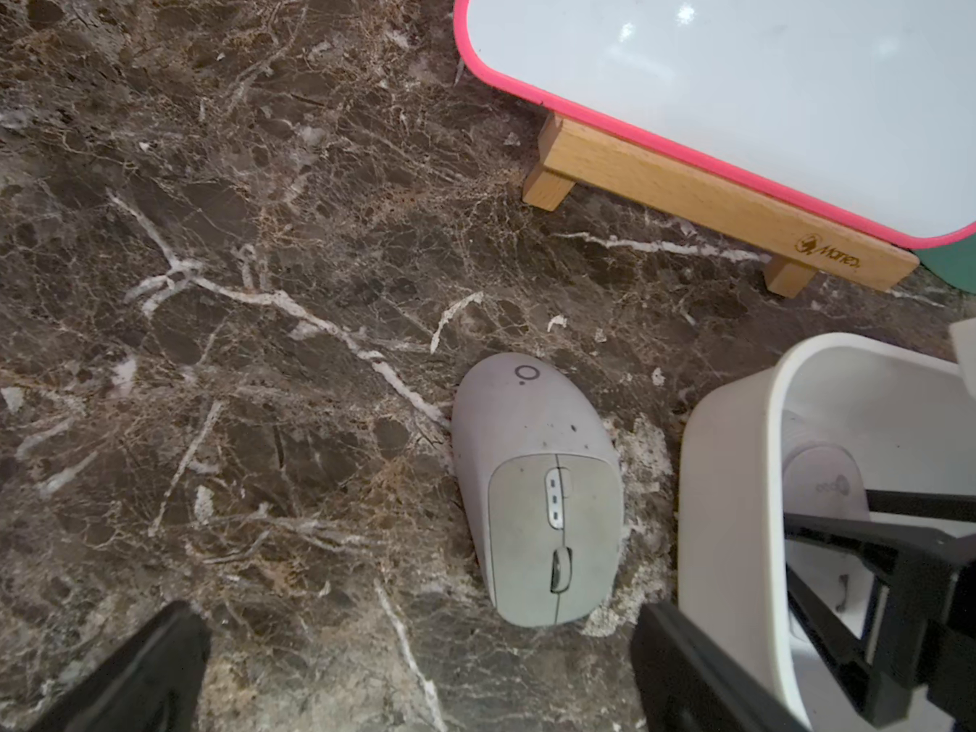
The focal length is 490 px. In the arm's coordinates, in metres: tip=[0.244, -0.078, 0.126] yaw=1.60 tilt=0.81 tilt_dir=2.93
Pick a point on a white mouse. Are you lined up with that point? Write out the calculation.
White mouse: pixel (533, 450)
Going straight down, the gripper lands at: (351, 569)
Offset right in the picture ~ 0.065 m
Offset up in the picture ~ 0.042 m
Picture right, in the arm's axes = (cos(yaw), sin(yaw)) = (cos(1.60), sin(1.60)) = (-0.029, 1.000)
Picture up, in the arm's axes = (-sin(yaw), cos(yaw)) = (-1.000, -0.029)
Move = offset right * picture right + offset up * picture up = 0.065 * (-0.029, 1.000) + 0.042 * (-1.000, -0.029) = (-0.044, 0.064) m
New position = tip + move = (0.244, -0.078) + (-0.044, 0.064) = (0.200, -0.014) m
Distance to move = sqrt((-0.044)**2 + 0.064**2) = 0.078 m
Lined up (within 0.02 m)? 0.078 >= 0.02, so no
